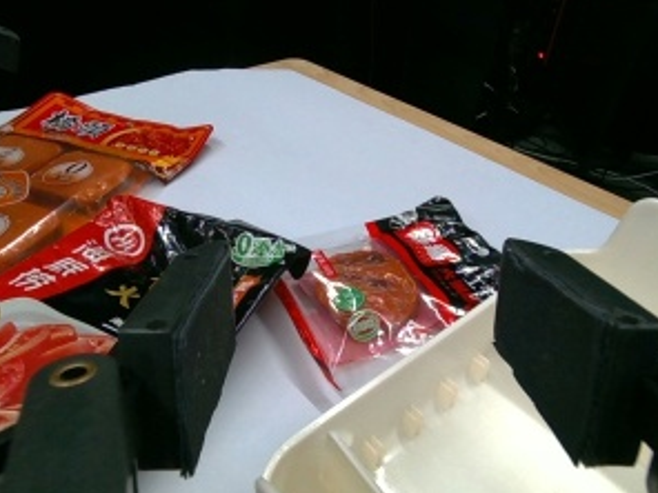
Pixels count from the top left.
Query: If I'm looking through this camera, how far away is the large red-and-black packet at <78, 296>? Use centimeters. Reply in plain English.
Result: The estimated depth of the large red-and-black packet at <78, 296> from the camera is 26.2 centimeters.
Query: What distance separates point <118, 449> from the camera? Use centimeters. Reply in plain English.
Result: The range from the camera to point <118, 449> is 5.1 centimeters.
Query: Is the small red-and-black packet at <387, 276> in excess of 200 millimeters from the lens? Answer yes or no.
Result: yes
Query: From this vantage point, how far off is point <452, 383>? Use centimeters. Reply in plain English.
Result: The distance between the lens and point <452, 383> is 23.9 centimeters.
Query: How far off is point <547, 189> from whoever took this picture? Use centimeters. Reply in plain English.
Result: The distance from the camera to point <547, 189> is 41.9 centimeters.
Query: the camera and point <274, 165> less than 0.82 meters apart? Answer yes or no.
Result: yes
